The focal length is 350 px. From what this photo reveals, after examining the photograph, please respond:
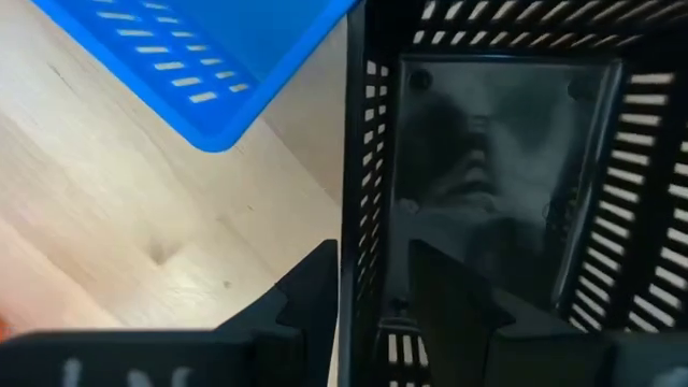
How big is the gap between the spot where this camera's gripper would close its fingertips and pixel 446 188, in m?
0.061

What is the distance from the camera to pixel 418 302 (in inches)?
3.61

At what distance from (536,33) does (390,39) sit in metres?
0.051

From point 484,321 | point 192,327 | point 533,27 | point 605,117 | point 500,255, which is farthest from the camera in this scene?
point 192,327

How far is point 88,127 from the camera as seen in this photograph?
16.3cm

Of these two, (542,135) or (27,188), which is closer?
(542,135)

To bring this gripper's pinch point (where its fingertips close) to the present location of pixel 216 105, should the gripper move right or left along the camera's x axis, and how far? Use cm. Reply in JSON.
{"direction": "left", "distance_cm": 5.3}

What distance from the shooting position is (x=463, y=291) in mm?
68

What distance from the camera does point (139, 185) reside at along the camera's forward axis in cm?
17.0

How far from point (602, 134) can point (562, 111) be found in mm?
19

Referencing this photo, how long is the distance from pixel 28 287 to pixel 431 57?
0.814 feet

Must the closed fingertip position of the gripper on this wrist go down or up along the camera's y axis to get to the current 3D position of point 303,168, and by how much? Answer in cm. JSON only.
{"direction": "up", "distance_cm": 3.0}

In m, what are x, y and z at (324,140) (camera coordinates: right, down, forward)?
(-0.009, -0.023, 0.153)

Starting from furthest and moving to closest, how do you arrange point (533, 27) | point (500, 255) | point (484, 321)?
point (500, 255) > point (533, 27) > point (484, 321)

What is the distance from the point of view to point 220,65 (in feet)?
0.444

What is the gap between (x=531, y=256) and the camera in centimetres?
16.1

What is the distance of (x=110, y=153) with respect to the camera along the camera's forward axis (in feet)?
0.544

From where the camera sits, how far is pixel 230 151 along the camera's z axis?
0.522 feet

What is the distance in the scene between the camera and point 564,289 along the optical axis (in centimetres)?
16.2

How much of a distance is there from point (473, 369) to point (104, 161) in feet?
0.593

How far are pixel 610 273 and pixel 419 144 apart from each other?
0.094m

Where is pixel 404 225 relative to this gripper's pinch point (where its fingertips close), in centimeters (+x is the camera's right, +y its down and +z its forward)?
(1.7, -0.4, 5.2)

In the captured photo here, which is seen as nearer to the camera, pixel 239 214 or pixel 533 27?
pixel 533 27

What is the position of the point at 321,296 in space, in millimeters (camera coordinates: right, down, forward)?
(-4, 20, 67)

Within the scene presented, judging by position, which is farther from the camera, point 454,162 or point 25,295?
point 25,295

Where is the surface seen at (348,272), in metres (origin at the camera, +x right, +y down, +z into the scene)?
(0.001, 0.021, 0.095)

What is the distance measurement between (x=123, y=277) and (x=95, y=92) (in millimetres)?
97
